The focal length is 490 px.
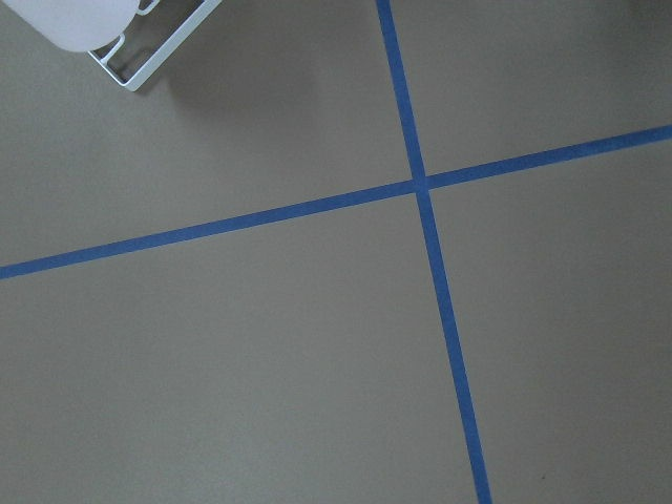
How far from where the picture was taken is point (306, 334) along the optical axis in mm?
373

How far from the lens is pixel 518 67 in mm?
351

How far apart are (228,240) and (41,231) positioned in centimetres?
15.7

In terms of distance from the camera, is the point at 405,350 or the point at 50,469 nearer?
the point at 405,350

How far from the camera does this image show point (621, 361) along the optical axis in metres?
0.347

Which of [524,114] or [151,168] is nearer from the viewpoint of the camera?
[524,114]

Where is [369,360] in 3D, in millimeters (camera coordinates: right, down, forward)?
(24, 80, 367)

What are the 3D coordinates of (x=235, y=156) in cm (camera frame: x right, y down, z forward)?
(-7.8, -7.5, 37.6)

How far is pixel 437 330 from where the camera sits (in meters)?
0.361

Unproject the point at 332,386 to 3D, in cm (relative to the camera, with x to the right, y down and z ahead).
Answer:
(-0.3, 10.0, 37.1)

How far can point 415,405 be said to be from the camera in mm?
364

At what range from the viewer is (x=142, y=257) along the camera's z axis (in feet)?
1.268

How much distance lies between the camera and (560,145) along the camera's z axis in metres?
0.349

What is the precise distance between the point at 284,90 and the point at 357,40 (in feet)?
0.217

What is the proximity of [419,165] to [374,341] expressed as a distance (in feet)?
0.444

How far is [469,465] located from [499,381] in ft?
0.218

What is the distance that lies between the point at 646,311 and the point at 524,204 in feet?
0.372

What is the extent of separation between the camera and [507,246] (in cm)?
35.4

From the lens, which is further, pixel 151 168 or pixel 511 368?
pixel 151 168

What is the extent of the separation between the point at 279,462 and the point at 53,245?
0.251m

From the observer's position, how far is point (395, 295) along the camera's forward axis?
1.195ft
